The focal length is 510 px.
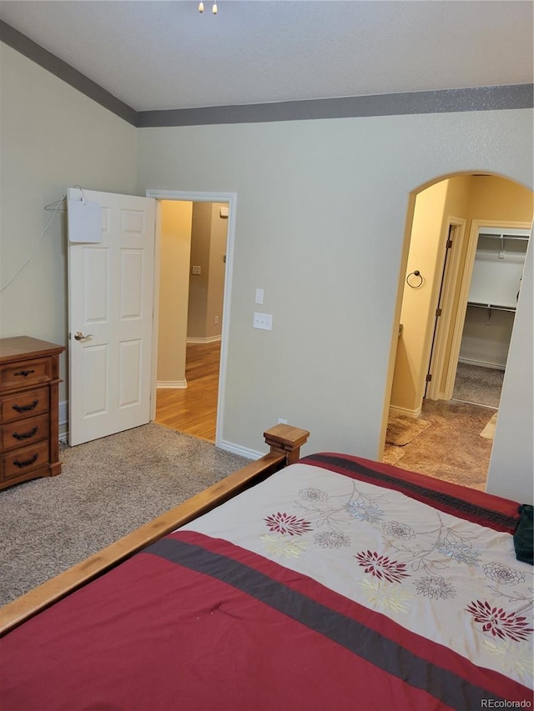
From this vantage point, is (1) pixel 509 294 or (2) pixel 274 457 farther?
(1) pixel 509 294

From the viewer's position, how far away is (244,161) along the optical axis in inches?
147

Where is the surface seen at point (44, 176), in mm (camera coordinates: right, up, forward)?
(-1597, 1289, 3678)

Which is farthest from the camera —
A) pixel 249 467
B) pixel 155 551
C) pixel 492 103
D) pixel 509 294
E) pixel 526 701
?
pixel 509 294

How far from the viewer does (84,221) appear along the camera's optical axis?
3686 millimetres

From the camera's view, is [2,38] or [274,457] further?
[2,38]

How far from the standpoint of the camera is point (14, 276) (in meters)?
3.63

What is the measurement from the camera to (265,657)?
4.02 ft

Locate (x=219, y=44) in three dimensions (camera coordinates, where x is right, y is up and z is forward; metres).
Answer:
(-0.28, 1.81, 2.97)

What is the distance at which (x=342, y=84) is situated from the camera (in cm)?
310

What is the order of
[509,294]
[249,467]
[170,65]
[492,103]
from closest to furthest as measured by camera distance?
[249,467]
[492,103]
[170,65]
[509,294]

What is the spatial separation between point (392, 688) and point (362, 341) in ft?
8.04

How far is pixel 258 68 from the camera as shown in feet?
10.3

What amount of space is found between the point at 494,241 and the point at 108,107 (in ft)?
17.9

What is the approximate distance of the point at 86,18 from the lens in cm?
297

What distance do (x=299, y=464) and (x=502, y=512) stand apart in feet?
2.72

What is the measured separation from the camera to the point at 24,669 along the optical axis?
1.16 m

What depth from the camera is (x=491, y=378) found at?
706 cm

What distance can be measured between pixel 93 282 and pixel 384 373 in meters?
2.26

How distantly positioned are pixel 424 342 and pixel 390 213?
7.47ft

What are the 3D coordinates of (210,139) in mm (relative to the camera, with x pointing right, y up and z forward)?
(-428, 1641, 3887)

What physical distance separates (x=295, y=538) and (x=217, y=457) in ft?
7.95

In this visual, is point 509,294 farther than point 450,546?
Yes
